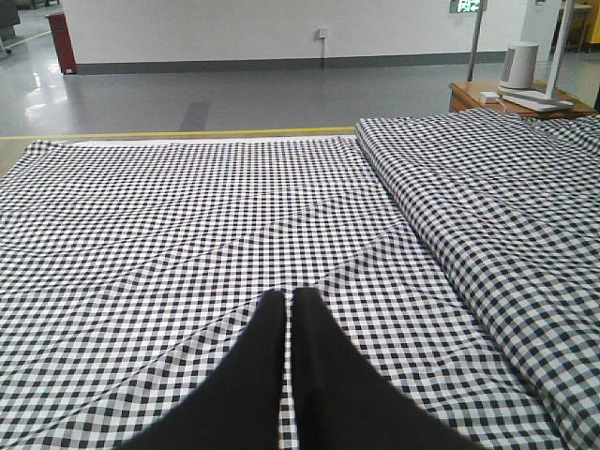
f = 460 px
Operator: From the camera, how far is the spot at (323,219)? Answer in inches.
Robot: around 41.0 in
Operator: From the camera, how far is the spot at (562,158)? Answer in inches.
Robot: around 43.2 in
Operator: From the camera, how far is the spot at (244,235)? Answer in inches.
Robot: around 39.1 in
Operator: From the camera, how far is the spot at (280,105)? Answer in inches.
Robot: around 147.0 in
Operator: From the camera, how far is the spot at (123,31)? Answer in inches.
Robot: around 183.6 in
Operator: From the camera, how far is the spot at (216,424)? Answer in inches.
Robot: around 2.5 in
